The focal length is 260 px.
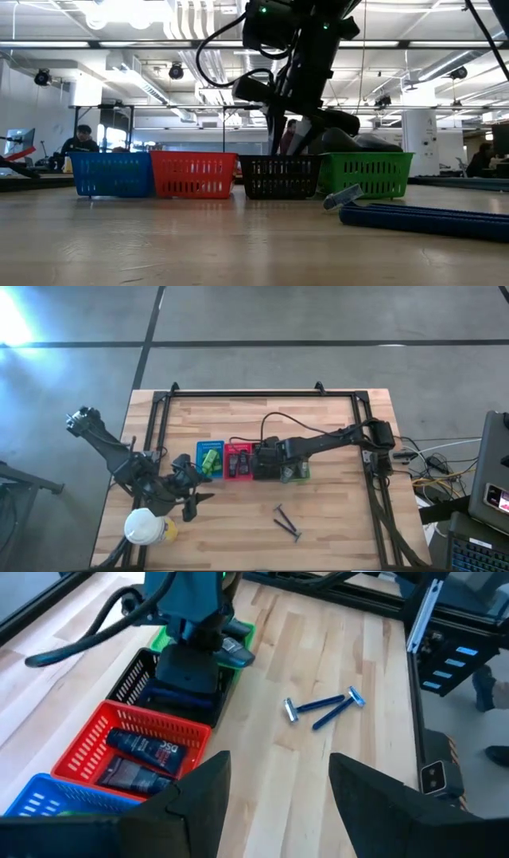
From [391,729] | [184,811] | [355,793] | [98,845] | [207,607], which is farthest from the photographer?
[391,729]

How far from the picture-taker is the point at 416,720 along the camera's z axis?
0.497 m

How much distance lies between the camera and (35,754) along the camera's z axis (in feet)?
1.234

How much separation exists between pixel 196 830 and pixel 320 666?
511 mm

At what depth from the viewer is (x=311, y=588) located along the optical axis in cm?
64.5

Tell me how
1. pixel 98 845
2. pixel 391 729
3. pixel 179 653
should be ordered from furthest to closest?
pixel 391 729 → pixel 179 653 → pixel 98 845

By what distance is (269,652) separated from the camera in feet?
1.766

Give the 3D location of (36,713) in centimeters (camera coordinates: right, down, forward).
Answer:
(-34.6, -0.2, 40.8)

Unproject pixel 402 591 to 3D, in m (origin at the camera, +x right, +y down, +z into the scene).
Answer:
(0.365, -0.302, 0.630)

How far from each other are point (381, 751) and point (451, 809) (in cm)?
43.1

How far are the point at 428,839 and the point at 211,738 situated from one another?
0.372 metres

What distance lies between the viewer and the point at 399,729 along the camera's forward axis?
48.4 cm

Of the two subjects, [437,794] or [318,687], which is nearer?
[437,794]

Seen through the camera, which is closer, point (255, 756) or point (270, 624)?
point (255, 756)

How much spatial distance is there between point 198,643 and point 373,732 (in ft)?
1.131

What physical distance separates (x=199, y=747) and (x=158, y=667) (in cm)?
13.2

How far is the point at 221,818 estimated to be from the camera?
0.289ft

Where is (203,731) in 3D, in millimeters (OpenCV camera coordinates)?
(-72, 23, 362)

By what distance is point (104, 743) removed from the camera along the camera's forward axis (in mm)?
376

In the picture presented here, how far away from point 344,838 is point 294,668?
12.34 inches

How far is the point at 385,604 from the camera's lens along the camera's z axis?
2.067ft

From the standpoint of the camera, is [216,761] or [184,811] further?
[216,761]

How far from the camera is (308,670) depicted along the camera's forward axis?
523mm
